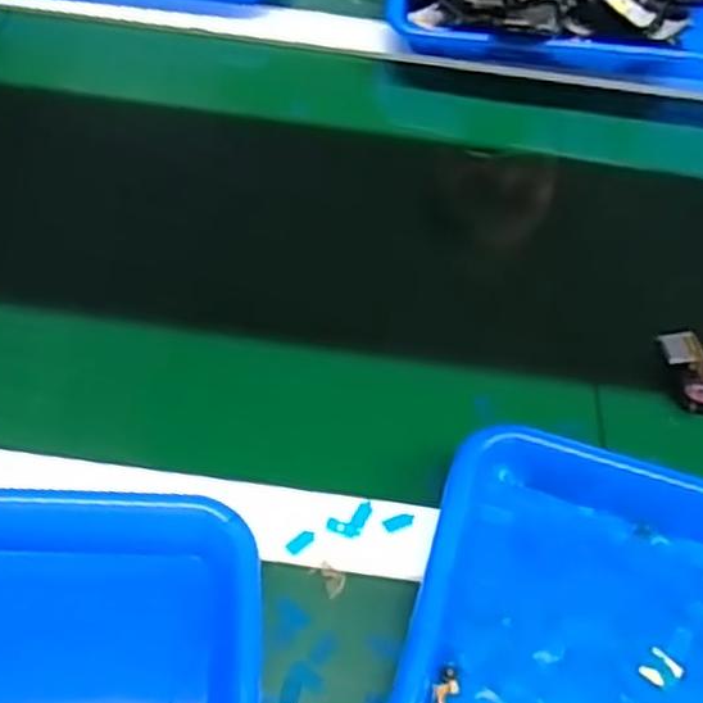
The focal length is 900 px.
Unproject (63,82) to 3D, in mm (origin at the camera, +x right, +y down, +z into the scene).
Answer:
(-203, -186, 639)

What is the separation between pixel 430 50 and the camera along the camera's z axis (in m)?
0.683

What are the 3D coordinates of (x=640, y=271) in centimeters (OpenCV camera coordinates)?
(49.6, -13.2, 164.3)

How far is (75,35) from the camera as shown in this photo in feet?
2.200

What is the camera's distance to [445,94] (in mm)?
730

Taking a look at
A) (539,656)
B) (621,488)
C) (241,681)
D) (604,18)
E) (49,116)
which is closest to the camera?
(241,681)

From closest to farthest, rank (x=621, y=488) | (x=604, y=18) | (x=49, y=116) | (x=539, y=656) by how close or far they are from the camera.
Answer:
(x=539, y=656), (x=621, y=488), (x=604, y=18), (x=49, y=116)

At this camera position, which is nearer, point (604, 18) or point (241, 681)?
point (241, 681)

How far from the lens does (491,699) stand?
0.375 meters

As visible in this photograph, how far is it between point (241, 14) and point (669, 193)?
1.063 m

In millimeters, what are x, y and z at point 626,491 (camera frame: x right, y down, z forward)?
(132, 70, 446)

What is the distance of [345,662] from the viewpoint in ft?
1.250

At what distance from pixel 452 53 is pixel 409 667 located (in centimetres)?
47.2

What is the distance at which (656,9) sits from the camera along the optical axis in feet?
2.266

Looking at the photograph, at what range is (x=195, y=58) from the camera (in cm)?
69.4

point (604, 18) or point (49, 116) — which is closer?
point (604, 18)

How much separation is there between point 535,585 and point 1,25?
558mm

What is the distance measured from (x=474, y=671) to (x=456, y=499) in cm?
7.7

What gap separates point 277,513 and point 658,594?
180 millimetres

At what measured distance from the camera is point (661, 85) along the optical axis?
2.312ft

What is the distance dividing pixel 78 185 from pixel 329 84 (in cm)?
64.8

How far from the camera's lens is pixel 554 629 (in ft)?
1.317

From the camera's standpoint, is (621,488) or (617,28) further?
(617,28)
